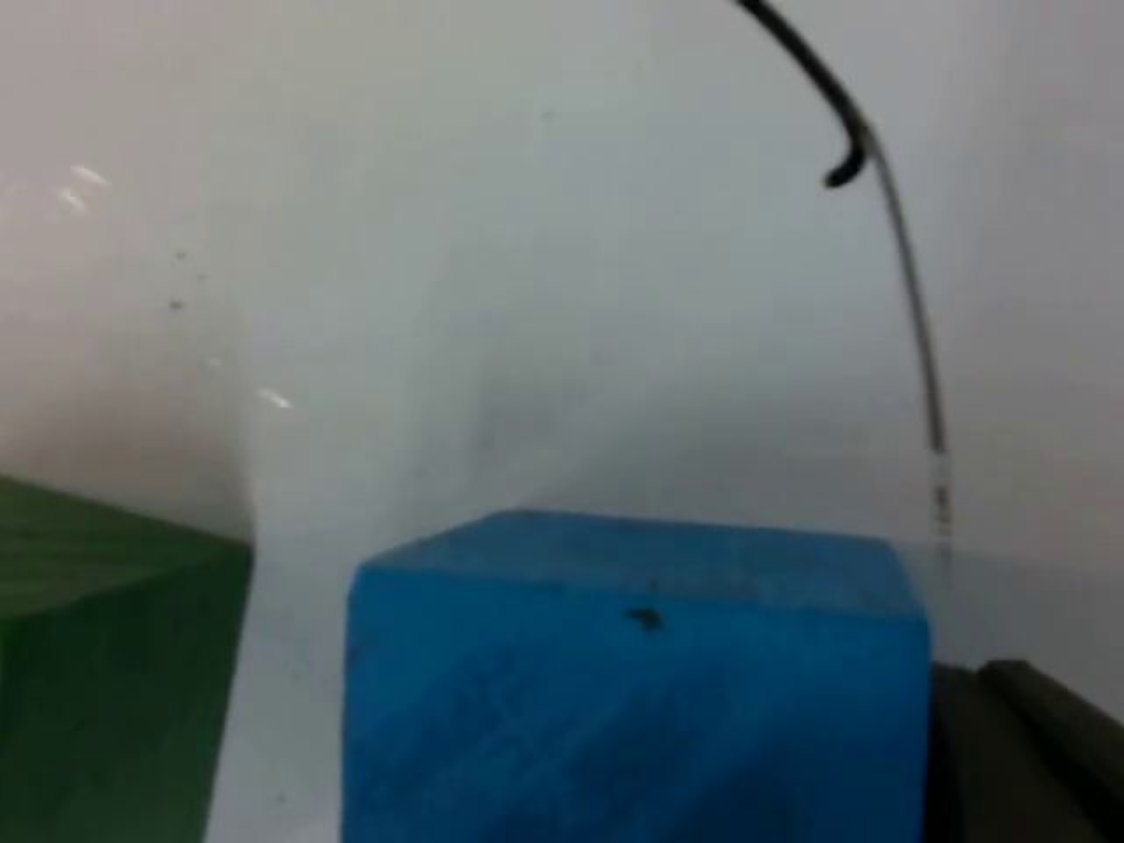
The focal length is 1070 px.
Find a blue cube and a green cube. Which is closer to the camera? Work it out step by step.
Blue cube: pixel (636, 685), depth ≈ 9.1 cm
Green cube: pixel (106, 668), depth ≈ 12.0 cm
Depths: 9.1 < 12.0
Closer: blue cube
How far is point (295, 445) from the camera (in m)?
0.15
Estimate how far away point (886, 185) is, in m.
0.13
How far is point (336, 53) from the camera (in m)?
0.15
